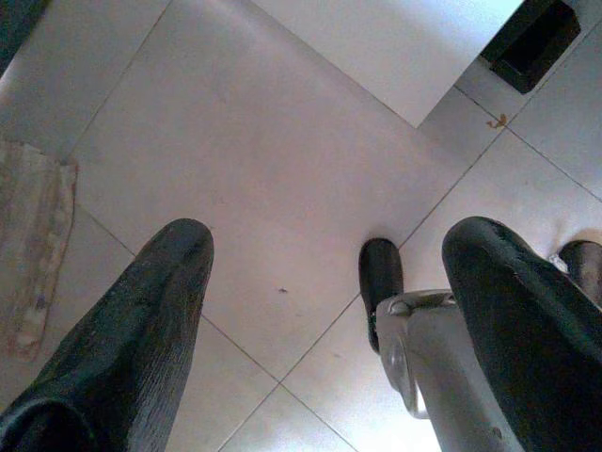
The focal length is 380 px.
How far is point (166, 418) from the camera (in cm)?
7.4
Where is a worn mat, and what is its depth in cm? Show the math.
Location: (33, 245)
Edge pixels: (38, 150), (38, 349)
Span in the image = 349 - 150 = 199 px
Physical span ~ 38.8 cm
Distance from the camera = focal length * physical span / span in the image = 380 * 38.8 / 199 = 74.1 cm
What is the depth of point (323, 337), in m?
0.649
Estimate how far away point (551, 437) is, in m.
0.064
